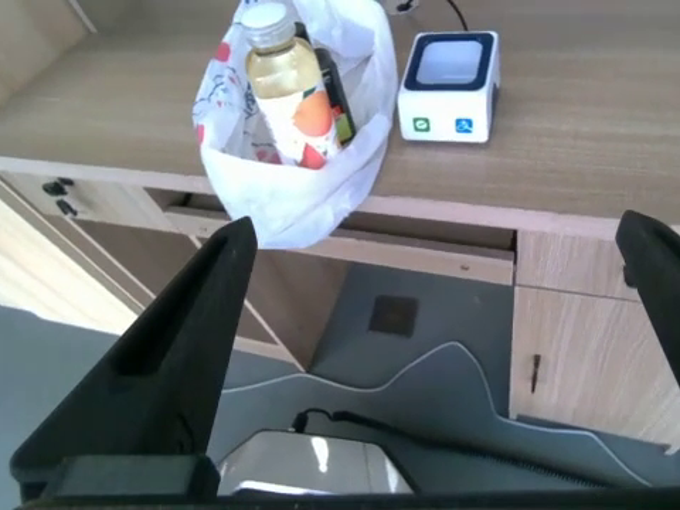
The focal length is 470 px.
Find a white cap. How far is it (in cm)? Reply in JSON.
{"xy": [268, 26], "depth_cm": 35.5}
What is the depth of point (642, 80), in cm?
51.9
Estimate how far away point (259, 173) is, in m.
0.41
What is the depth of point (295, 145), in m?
0.43
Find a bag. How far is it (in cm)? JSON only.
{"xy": [296, 200], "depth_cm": 43.9}
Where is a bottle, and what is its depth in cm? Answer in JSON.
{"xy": [281, 61], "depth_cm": 37.5}
